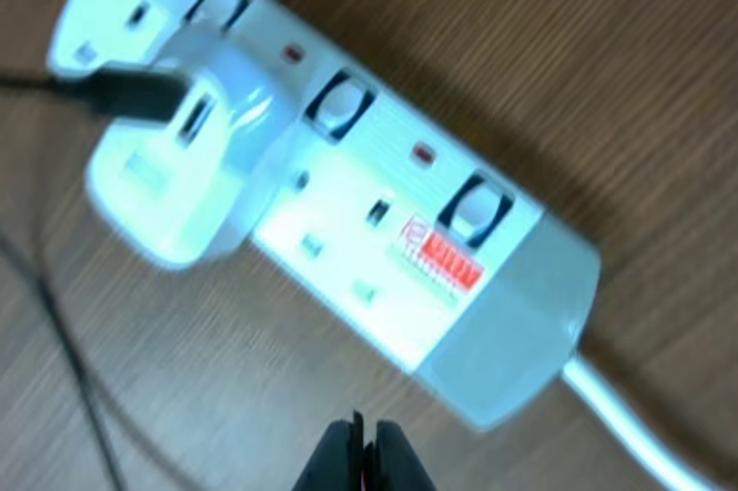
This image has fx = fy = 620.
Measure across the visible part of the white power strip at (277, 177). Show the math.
Physical span ≈ 20.7 cm
Endpoints: (61, 16), (549, 380)
Span in pixels = √((549 − 61)² + (380 − 16)²) = 609 px
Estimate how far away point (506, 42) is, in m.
0.200
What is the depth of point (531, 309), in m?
0.182
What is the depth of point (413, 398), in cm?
22.2
